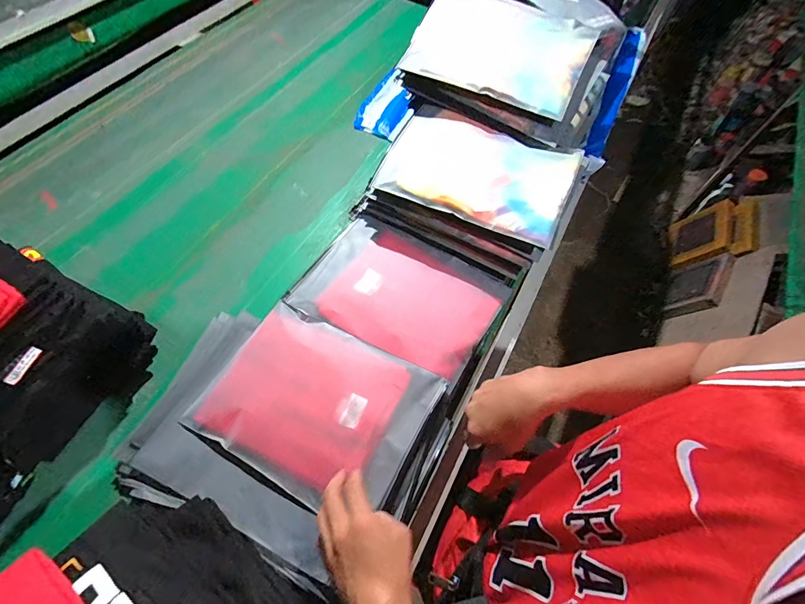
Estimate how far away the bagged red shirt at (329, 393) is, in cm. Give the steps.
Endpoints: (223, 368), (404, 463)
Physical span ≈ 32.2 cm
Span in the image = √((404 − 223)² + (463 − 368)²) = 204 px
Focal length ≈ 370 px
Depth = focal length × physical span / span in the image = 370 × 32.2 / 204 = 58.4 cm
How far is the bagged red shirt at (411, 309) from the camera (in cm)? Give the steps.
Endpoints: (321, 258), (482, 337)
Physical span ≈ 33.0 cm
Span in the image = √((482 − 321)² + (337 − 258)²) = 179 px
Depth = focal length × physical span / span in the image = 370 × 33.0 / 179 = 68.2 cm
